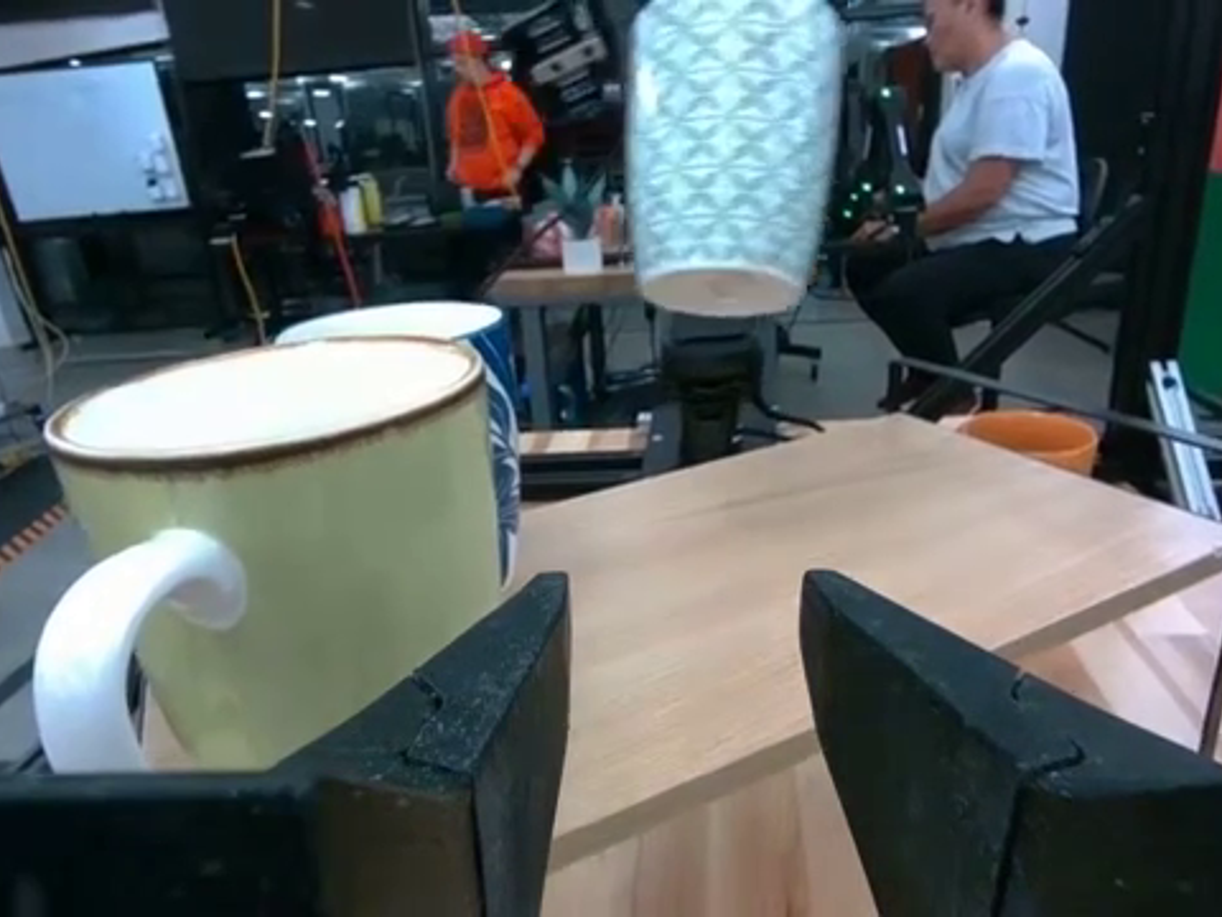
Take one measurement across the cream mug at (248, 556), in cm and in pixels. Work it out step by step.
Real span ~ 8.5 cm
Edges: (95, 566), (496, 542)
Apparent span = sqrt((496 - 95)**2 + (566 - 542)**2) = 402 px
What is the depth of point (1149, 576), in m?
0.310
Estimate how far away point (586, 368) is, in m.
2.829
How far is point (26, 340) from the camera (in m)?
4.013
